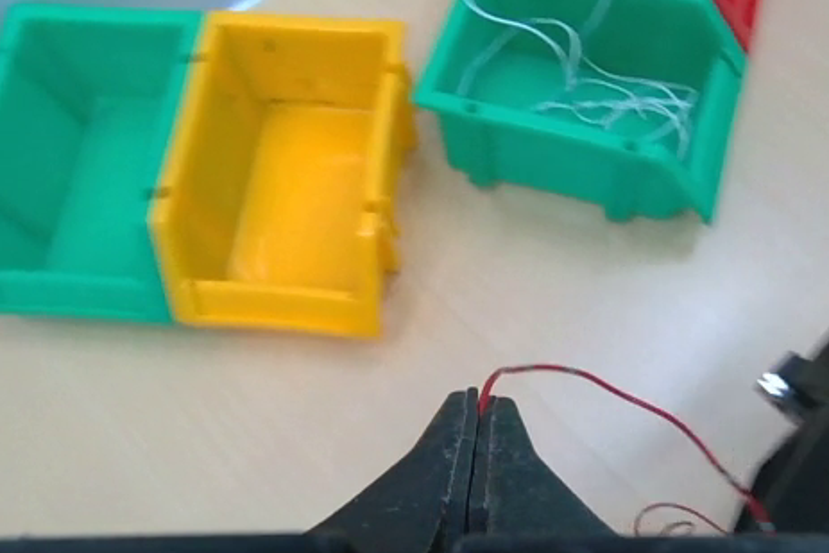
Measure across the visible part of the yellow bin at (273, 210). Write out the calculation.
Physical size ≈ 18.1 cm
Edges: (272, 328), (293, 17)
Apparent size = √((293 − 272)² + (328 − 17)²) = 312 px
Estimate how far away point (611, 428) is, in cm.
40.3
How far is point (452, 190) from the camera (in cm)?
45.7
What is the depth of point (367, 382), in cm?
41.7
